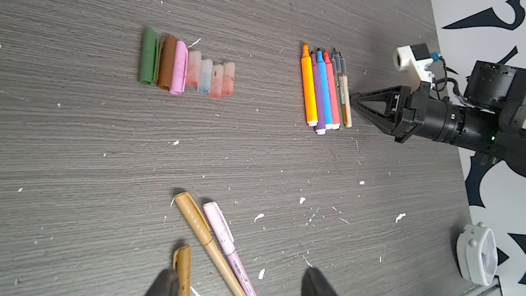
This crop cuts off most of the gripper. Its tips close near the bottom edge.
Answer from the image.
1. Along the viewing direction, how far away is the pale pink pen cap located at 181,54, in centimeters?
33.4 centimetres
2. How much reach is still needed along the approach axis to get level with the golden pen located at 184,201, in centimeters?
17.8 centimetres
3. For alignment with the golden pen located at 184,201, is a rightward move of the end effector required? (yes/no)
No
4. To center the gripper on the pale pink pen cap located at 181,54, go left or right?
Left
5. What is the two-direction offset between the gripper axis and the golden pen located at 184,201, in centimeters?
Left: 5.2 centimetres and down: 12.1 centimetres
